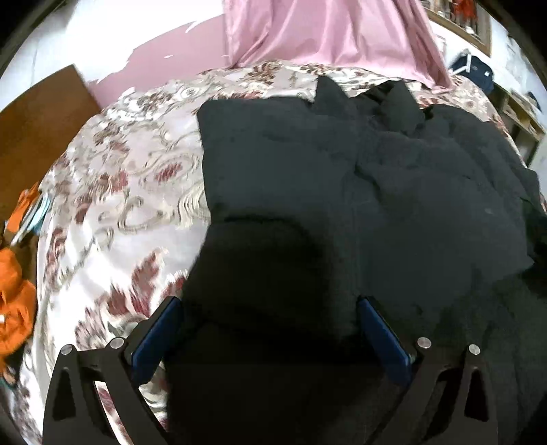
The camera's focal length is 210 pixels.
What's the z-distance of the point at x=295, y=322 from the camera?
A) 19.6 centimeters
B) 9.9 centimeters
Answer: B) 9.9 centimeters
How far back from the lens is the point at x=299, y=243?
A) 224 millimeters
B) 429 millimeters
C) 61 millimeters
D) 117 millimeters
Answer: D) 117 millimeters
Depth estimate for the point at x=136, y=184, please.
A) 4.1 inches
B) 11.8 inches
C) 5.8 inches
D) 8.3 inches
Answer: D) 8.3 inches
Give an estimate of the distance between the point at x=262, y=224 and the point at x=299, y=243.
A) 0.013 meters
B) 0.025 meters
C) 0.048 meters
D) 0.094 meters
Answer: B) 0.025 meters
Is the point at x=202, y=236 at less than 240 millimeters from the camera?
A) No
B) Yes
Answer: B) Yes
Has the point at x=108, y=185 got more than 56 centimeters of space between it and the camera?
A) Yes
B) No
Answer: B) No
